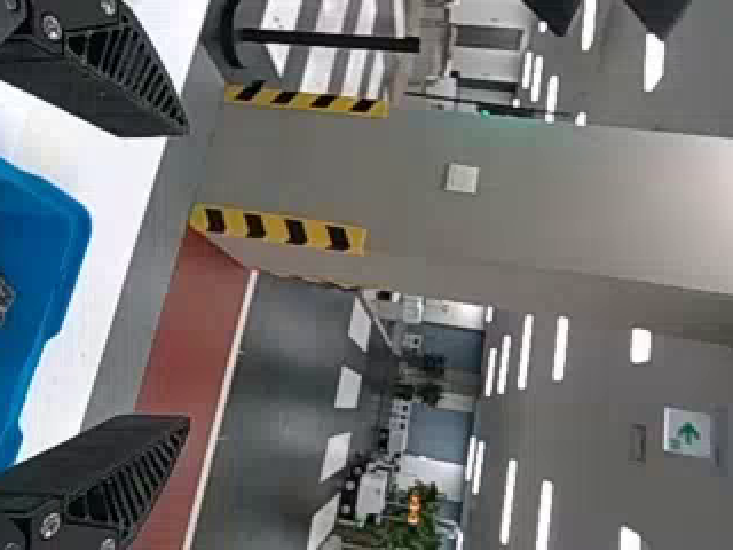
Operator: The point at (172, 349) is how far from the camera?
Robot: Around 92.7 inches.
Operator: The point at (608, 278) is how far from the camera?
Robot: Around 76.2 inches.
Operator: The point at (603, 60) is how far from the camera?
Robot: Around 240.1 inches.
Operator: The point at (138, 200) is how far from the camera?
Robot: Around 25.6 inches.
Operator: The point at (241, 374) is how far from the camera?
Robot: Around 127.1 inches.
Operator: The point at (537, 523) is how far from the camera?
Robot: Around 233.8 inches.
